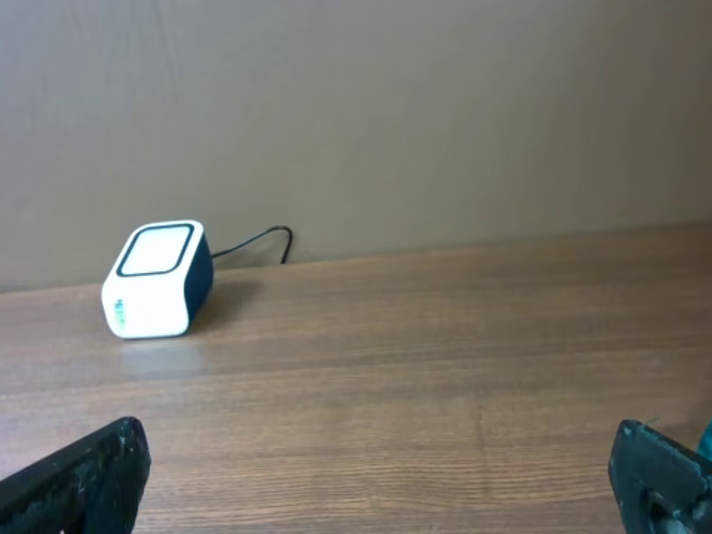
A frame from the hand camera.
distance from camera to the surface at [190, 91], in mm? 565 millimetres from the camera.
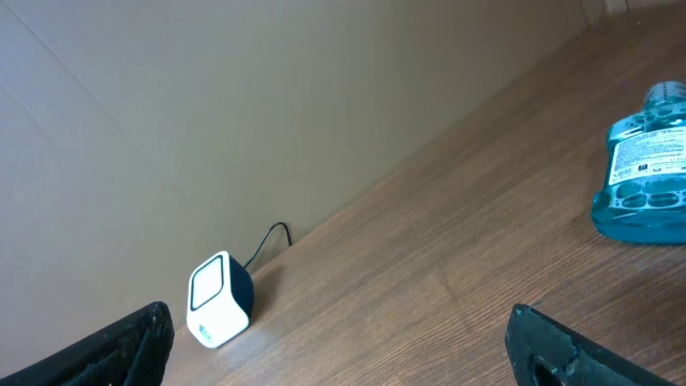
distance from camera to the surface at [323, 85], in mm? 575 millimetres from the camera.
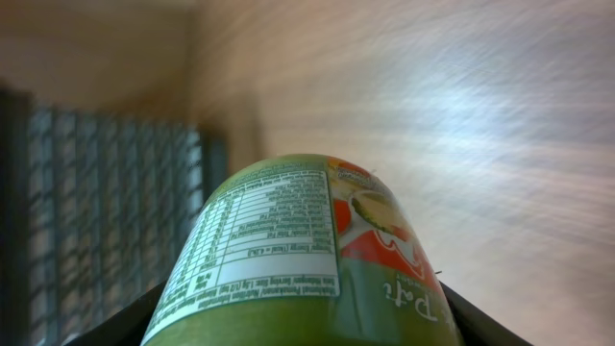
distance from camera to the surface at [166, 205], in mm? 435 millimetres from the camera.
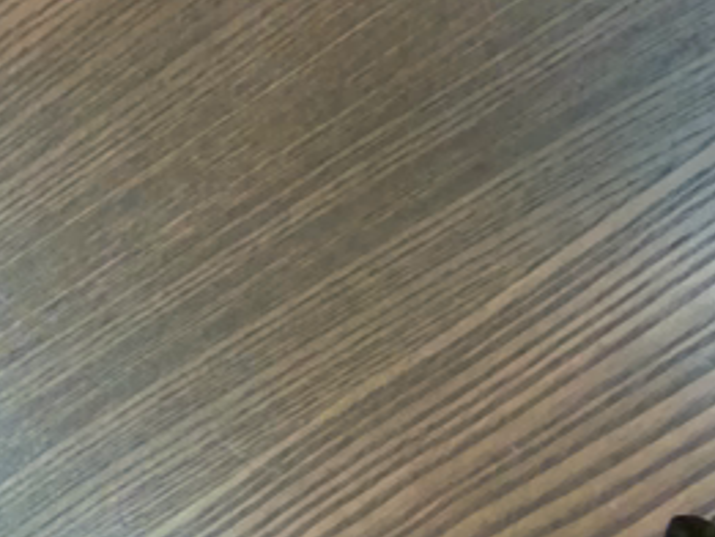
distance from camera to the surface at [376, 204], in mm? 227 millimetres from the camera.
